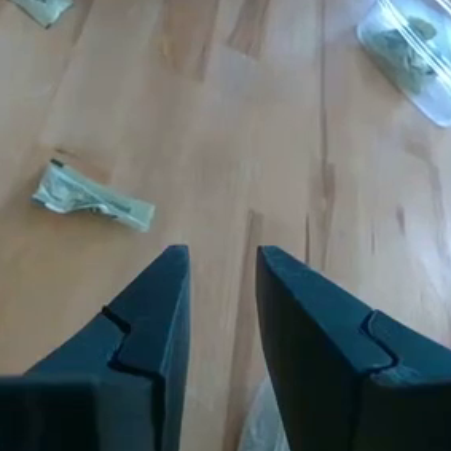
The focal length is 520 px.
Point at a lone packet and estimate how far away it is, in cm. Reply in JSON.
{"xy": [91, 200], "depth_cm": 26.9}
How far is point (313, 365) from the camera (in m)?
0.08
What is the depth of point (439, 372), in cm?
6.1
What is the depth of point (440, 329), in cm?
34.8
